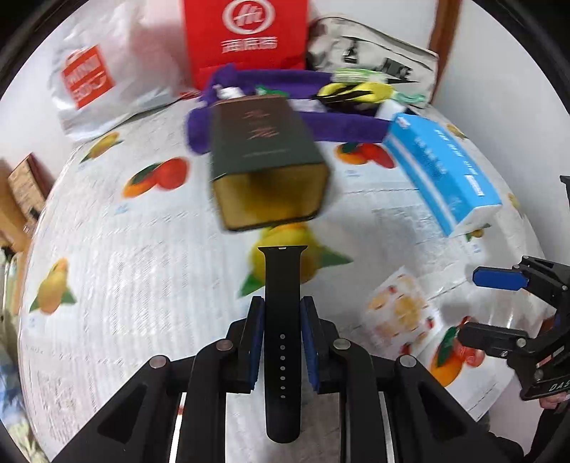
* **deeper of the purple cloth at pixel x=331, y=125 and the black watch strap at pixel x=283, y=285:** purple cloth
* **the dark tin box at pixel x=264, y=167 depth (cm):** 12.3
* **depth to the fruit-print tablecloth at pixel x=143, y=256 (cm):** 15.6
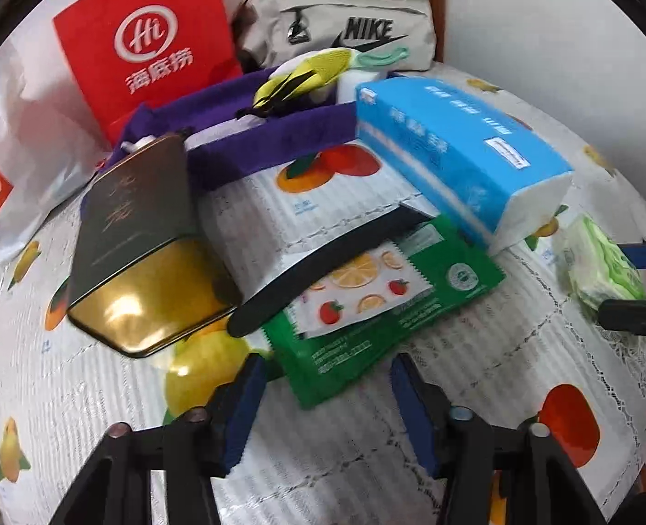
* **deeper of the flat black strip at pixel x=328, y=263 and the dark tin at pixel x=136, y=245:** flat black strip
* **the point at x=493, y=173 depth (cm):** 11.6
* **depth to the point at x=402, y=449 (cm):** 9.6
